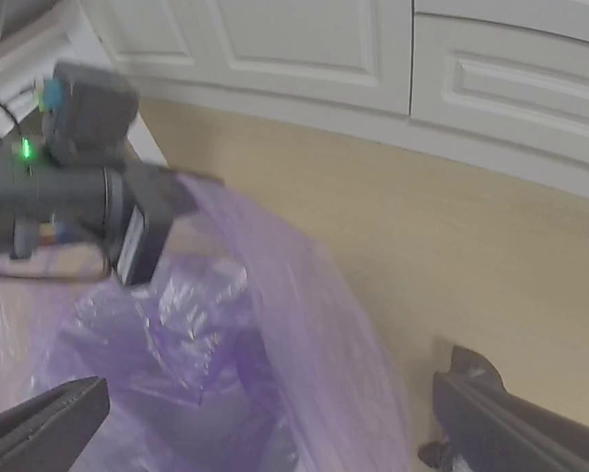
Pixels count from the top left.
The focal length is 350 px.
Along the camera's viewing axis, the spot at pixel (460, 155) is 56.7 cm out.
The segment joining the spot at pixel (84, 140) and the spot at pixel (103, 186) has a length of 2.3 cm.
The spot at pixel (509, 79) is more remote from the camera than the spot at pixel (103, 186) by 26.2 cm.
